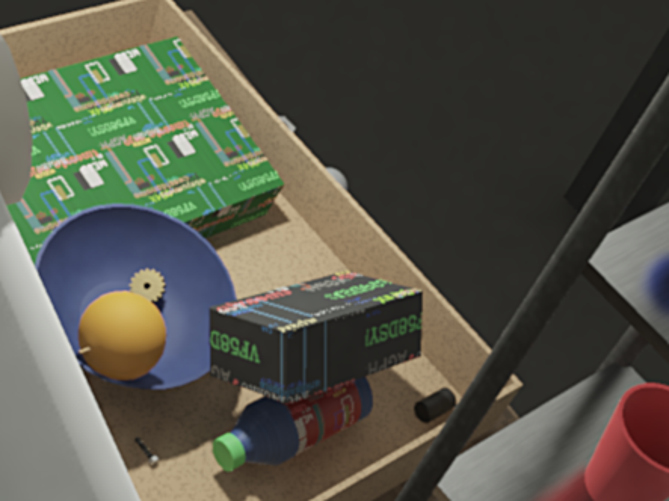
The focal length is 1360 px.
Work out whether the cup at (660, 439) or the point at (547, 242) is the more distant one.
Looking at the cup at (660, 439) and the point at (547, 242), the one further back is the point at (547, 242).
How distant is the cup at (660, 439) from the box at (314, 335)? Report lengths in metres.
The 3D distance between the box at (314, 335) and the cup at (660, 439) comes to 0.30 m.
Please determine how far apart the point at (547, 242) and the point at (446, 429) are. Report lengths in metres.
The actual distance between the point at (547, 242) and the point at (446, 429) is close to 1.81 m.
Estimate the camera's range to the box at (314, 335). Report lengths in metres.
The distance between the lens and the box at (314, 335) is 1.14 m.
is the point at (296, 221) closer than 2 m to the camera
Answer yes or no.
yes
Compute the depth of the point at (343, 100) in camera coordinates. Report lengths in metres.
The point at (343, 100) appears at a camera distance of 2.77 m.
